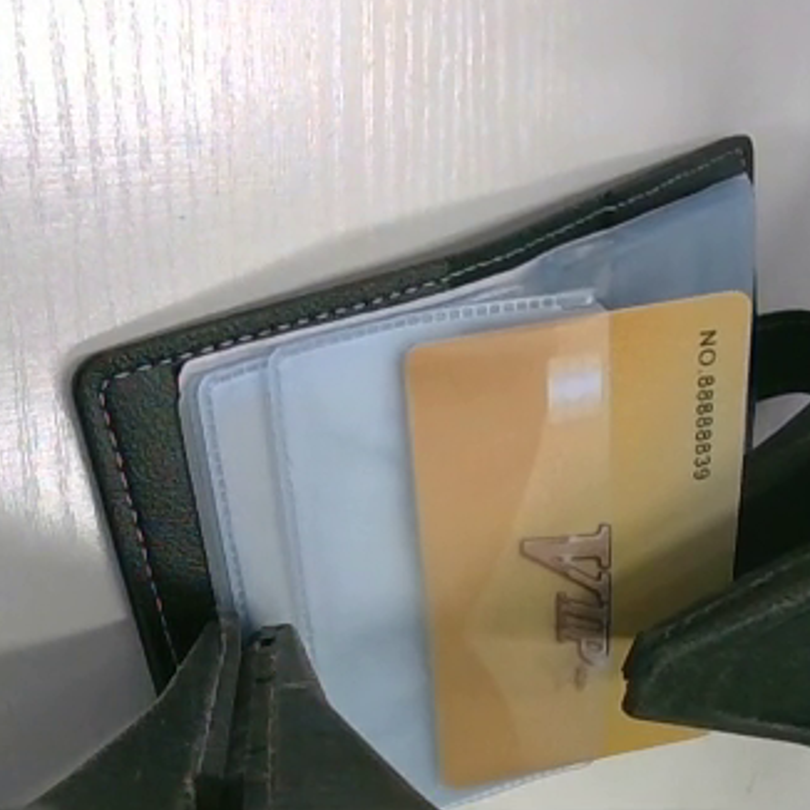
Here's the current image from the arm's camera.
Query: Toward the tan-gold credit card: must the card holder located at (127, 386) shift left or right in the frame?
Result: right
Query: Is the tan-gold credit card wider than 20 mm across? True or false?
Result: true
